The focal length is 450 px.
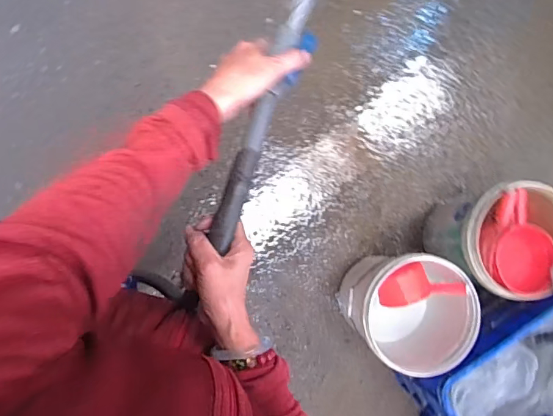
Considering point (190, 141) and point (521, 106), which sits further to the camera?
point (521, 106)

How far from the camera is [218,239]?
44.5 centimetres

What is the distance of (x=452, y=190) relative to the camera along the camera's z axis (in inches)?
63.17

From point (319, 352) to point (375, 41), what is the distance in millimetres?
1083

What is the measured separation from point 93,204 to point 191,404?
0.164m

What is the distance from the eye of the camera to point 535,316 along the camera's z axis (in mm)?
1263

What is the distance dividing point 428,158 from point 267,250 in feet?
2.126

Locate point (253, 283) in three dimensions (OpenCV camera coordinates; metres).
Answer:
(-0.075, 0.247, 1.464)

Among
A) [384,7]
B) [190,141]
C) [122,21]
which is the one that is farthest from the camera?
[384,7]

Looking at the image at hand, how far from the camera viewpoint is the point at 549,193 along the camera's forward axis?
1.241 metres

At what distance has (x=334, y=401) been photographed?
153.5 centimetres

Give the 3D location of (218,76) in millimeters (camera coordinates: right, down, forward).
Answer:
(-54, -122, 422)

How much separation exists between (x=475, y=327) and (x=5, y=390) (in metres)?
1.249

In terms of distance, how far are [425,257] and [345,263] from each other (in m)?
0.364

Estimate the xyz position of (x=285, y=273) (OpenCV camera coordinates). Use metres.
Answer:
(0.032, 0.222, 1.499)

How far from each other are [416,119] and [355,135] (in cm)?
21.7

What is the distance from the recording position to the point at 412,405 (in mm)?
1617

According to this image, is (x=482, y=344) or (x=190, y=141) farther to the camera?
(x=482, y=344)

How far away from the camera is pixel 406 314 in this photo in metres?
1.456

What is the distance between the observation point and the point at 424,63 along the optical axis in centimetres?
157.5

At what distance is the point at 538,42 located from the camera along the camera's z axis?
1.651 m

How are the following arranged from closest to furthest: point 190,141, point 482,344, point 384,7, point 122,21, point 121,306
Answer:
point 190,141 → point 121,306 → point 482,344 → point 122,21 → point 384,7
